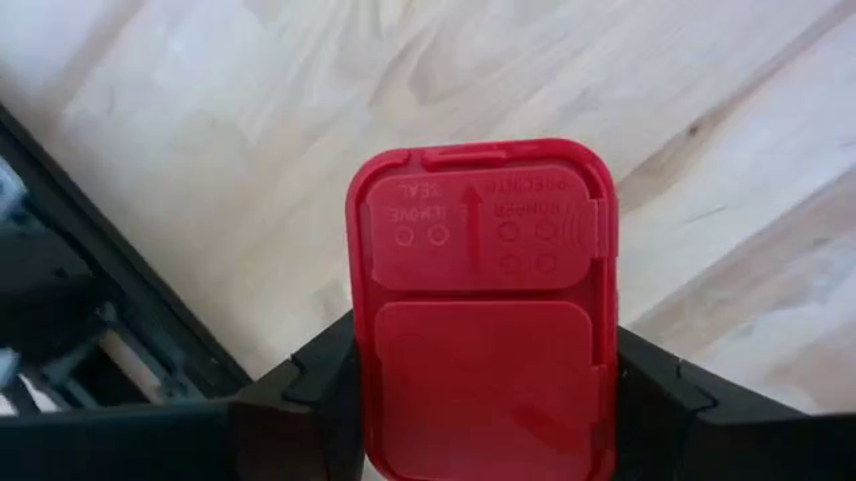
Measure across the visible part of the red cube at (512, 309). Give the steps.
Physical span ≈ 4.5 cm
Opposite edges: (353, 309), (617, 309)
Apparent span = 617 - 353 = 264 px
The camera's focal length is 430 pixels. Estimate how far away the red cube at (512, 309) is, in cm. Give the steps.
Depth = focal length × physical span / apparent span = 430 × 4.5 / 264 = 7.3 cm
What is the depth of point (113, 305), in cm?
18.3
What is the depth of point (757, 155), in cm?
15.1
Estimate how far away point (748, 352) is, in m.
0.16
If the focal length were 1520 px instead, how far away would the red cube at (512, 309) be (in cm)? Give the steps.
Depth = focal length × physical span / apparent span = 1520 × 4.5 / 264 = 25.9 cm
